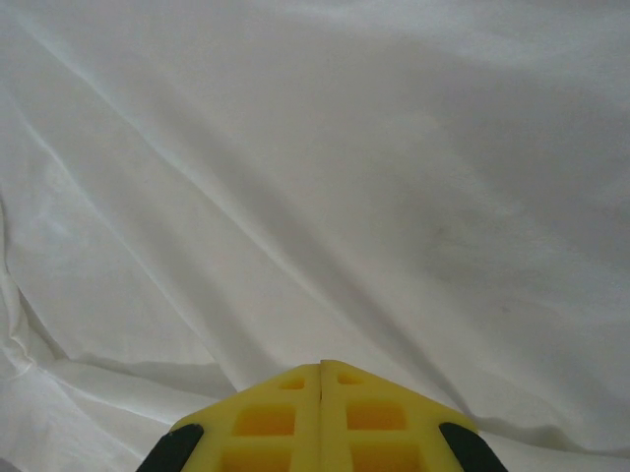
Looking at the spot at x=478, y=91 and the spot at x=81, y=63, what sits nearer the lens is the spot at x=478, y=91.
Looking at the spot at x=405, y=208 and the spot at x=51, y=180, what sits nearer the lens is the spot at x=405, y=208.
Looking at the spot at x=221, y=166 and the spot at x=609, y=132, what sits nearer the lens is the spot at x=609, y=132.
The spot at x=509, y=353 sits 11.3 cm from the camera.
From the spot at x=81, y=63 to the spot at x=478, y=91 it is 17.0 cm.
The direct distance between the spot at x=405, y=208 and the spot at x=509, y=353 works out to 5.3 cm.
